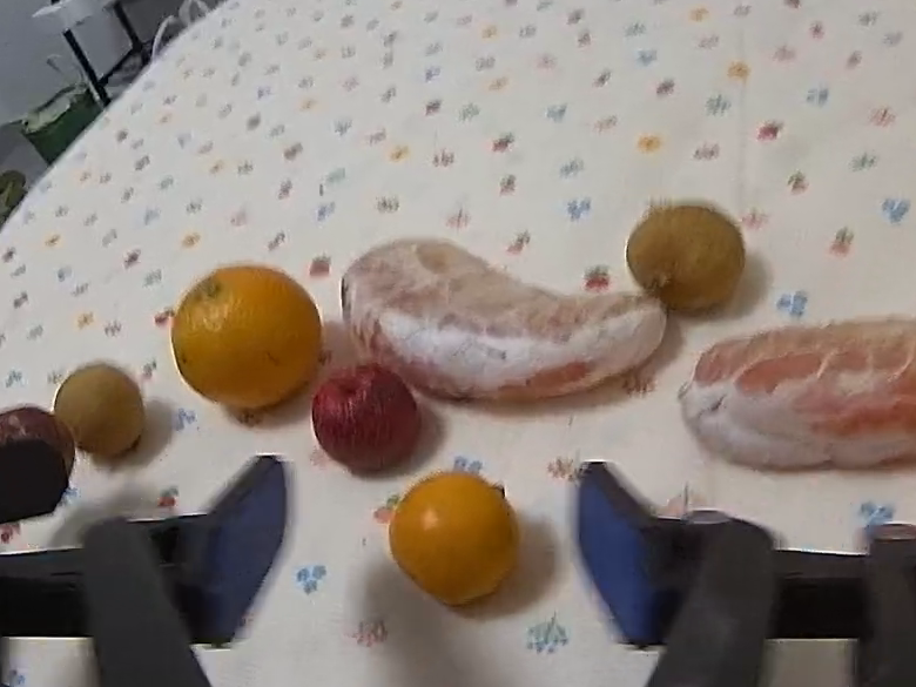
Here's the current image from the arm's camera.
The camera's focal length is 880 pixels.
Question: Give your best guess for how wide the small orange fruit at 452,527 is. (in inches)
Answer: 1.0 inches

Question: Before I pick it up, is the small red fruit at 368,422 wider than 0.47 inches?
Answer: yes

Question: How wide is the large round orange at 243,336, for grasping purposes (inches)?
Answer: 1.5 inches

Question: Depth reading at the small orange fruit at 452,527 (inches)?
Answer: 6.2 inches

